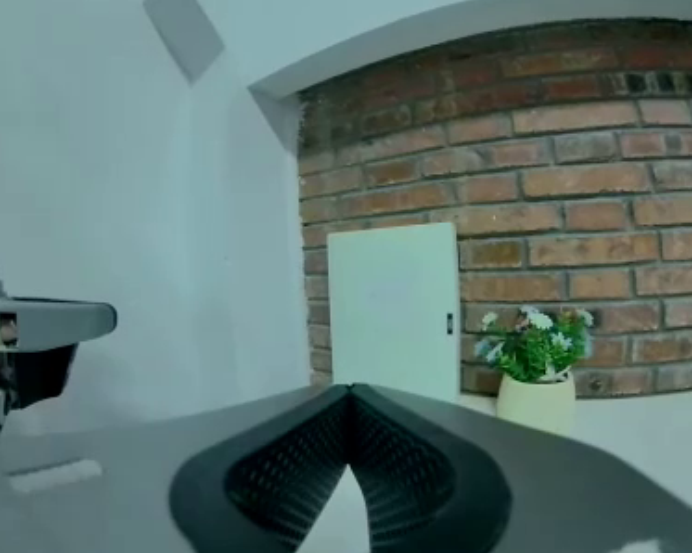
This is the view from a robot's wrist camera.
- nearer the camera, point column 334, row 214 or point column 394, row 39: point column 394, row 39
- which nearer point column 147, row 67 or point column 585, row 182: point column 585, row 182
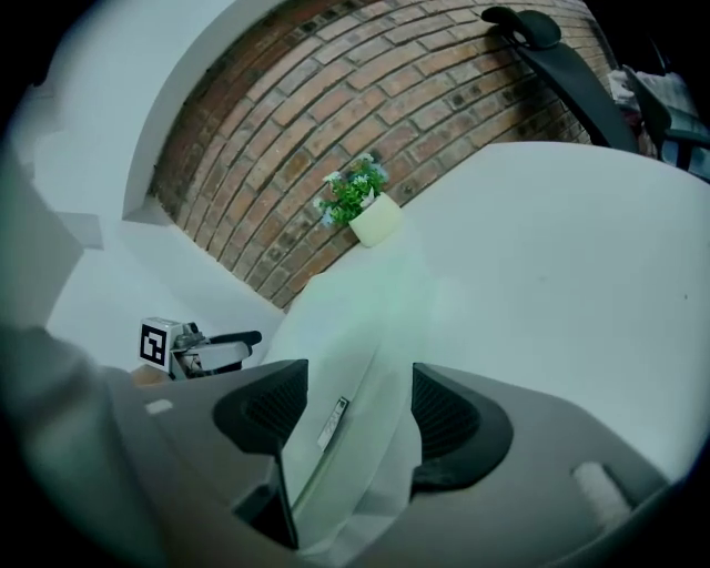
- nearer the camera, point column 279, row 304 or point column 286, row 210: point column 286, row 210
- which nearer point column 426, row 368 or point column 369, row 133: point column 426, row 368
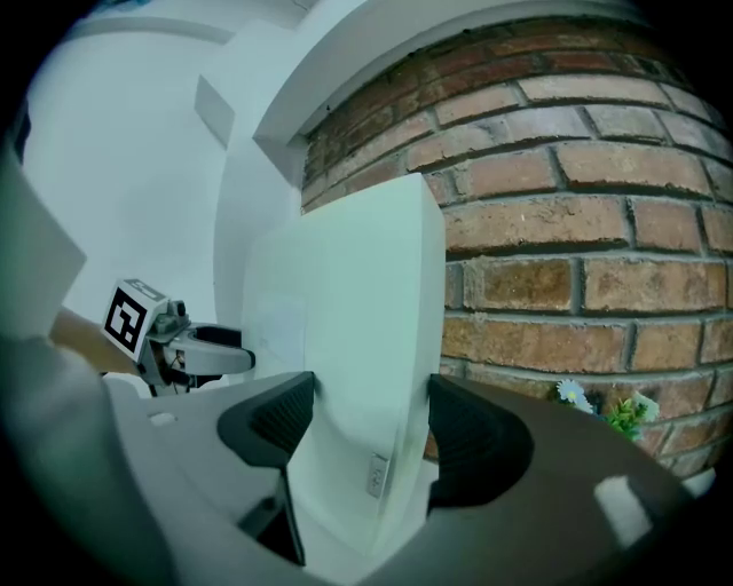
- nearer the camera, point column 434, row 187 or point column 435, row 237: point column 435, row 237
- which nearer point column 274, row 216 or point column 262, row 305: point column 262, row 305
